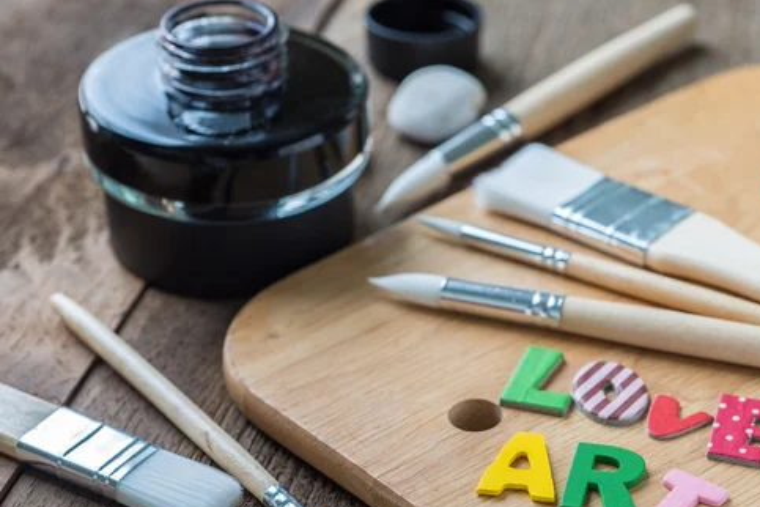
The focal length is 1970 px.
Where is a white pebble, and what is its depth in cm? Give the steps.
Position in the image: (435, 103)
Endpoints: (387, 120), (483, 87)
Apparent span = √((483 - 387)² + (120 - 87)²) = 102 px
Actual span ≈ 3.0 cm
Depth = focal length × actual span / apparent span = 1970 × 3.0 / 102 = 57.9 cm
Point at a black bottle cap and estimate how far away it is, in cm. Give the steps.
Position in the image: (422, 32)
Endpoints: (367, 38), (480, 25)
Apparent span = √((480 - 367)² + (38 - 25)²) = 114 px
Actual span ≈ 3.6 cm
Depth = focal length × actual span / apparent span = 1970 × 3.6 / 114 = 62.2 cm
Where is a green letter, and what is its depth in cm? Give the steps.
Position in the image: (603, 481)
Endpoints: (560, 501), (644, 466)
Apparent span = √((644 - 560)² + (501 - 466)²) = 91 px
Actual span ≈ 2.0 cm
Depth = focal length × actual span / apparent span = 1970 × 2.0 / 91 = 43.3 cm
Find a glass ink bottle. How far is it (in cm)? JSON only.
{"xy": [224, 147], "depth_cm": 48.9}
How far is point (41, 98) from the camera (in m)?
0.61
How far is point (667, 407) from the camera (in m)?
0.47
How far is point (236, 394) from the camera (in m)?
0.48
